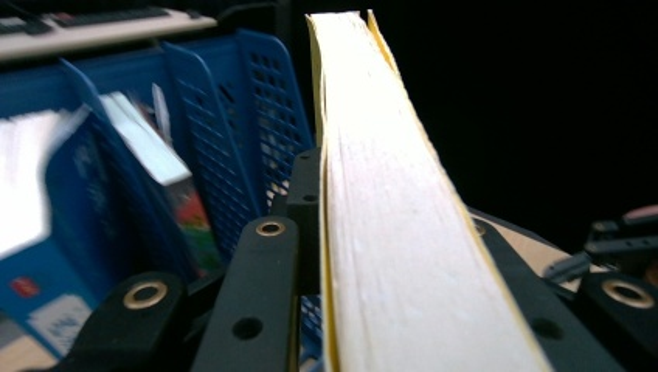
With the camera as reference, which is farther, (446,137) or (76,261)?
(446,137)

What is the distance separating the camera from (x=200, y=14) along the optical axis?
5.634 feet

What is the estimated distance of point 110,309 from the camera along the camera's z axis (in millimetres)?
61

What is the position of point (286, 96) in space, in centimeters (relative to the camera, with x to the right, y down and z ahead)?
(-4.4, -9.3, 35.0)

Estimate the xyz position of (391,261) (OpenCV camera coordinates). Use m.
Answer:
(0.011, 0.014, 0.062)

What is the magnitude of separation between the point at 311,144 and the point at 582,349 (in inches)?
12.34

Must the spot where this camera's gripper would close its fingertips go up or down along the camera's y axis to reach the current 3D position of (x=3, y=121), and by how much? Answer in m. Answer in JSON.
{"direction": "up", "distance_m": 0.048}

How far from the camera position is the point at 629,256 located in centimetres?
26.0

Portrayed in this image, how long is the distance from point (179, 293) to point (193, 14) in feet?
6.445

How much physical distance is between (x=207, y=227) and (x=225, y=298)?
0.528 feet

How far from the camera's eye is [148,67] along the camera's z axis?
0.314m

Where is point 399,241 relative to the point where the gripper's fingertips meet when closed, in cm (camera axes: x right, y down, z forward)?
(0.4, 0.9, -4.6)

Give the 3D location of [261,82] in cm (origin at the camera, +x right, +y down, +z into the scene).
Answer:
(-7.5, -11.4, 37.2)

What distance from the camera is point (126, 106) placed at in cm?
26.5

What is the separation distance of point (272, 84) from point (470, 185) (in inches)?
41.74

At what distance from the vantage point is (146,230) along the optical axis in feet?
1.020

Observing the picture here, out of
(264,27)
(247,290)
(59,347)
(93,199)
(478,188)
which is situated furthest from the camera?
(264,27)

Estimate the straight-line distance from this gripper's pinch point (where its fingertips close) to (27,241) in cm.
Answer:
14.1

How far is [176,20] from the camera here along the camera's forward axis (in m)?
1.536

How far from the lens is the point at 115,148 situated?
0.828ft

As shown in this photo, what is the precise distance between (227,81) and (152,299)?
13.76 inches

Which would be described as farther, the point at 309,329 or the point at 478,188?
the point at 478,188

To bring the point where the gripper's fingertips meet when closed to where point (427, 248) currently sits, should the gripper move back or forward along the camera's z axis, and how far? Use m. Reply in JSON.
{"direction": "back", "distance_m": 0.048}

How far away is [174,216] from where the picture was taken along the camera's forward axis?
19.6cm

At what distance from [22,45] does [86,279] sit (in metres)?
1.419

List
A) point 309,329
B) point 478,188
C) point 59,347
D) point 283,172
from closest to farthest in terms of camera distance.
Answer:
point 59,347
point 309,329
point 283,172
point 478,188

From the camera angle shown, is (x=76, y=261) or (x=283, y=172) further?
(x=283, y=172)
